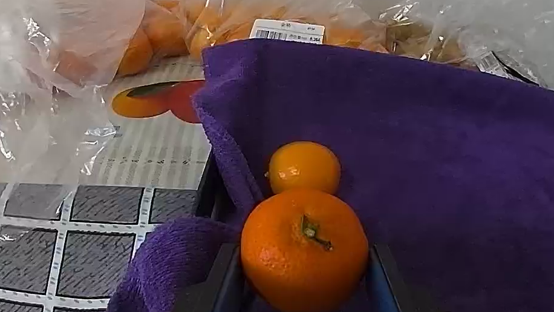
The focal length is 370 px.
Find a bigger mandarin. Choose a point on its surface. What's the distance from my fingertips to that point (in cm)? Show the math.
Where the fingertips would meet: pixel (303, 256), depth: about 13.1 cm
Bigger mandarin: pixel (303, 257), depth: about 10.1 cm
Ahead = object depth - fingertip depth = 10.1 - 13.1 = -3.0 cm
Right of the fingertips: about 0.0 cm
Down from the fingertips: about -0.7 cm
Straight-line distance = sqrt(ahead^2 + right^2 + down^2) = sqrt((-3.0)^2 + 0.0^2 + (-0.7)^2) = 3.1 cm
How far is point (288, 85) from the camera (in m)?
0.239
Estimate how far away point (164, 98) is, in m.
0.249
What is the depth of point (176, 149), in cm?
21.3
